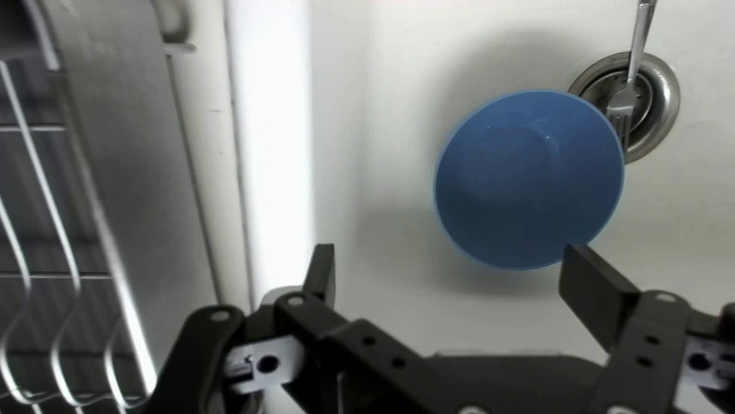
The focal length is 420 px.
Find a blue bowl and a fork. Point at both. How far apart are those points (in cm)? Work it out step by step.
Blue bowl: pixel (528, 179), depth ≈ 44.0 cm
Fork: pixel (622, 103), depth ≈ 41.3 cm
Offset in the image plane ≈ 10.9 cm
Depth offset = 44.0 − 41.3 = 2.7 cm
Straight-line distance = √(offset in the image plane² + depth offset²) = √(10.9² + 2.7²) = 11.2 cm
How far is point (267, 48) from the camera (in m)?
0.233
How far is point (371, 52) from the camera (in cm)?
39.6
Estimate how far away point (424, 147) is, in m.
0.433
